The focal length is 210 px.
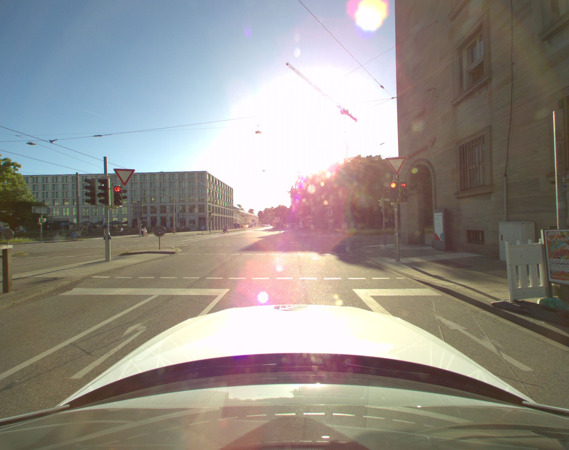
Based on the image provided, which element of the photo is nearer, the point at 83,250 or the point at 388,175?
the point at 83,250

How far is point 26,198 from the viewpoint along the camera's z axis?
37.4 metres

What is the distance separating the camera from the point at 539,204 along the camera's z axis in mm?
6342

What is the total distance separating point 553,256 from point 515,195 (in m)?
4.88

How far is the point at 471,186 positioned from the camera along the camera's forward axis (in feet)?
28.8

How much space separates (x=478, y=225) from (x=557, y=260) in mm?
5883

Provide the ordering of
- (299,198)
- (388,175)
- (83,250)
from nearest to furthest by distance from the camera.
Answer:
(83,250)
(388,175)
(299,198)

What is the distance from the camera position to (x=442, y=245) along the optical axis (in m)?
9.95

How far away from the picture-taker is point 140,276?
21.6 ft

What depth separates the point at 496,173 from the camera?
25.2ft

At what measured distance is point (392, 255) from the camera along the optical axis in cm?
980

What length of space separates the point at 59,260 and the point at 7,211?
48.8m

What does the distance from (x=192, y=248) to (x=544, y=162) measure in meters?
16.6

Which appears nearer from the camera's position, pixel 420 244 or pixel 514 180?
pixel 514 180

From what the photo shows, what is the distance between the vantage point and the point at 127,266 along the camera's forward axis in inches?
318

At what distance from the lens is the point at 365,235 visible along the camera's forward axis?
23.4m

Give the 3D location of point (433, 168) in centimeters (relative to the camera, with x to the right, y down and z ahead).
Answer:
(746, -283, 1098)

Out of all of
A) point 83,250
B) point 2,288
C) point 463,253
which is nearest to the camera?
point 2,288

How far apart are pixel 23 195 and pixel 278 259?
5326 centimetres

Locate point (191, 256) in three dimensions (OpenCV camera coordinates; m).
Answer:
(-4.90, 1.61, 10.77)

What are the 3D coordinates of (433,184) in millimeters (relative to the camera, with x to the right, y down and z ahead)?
(7458, -1975, 10935)

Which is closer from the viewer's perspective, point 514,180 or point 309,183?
point 514,180

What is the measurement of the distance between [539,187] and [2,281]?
1582 cm
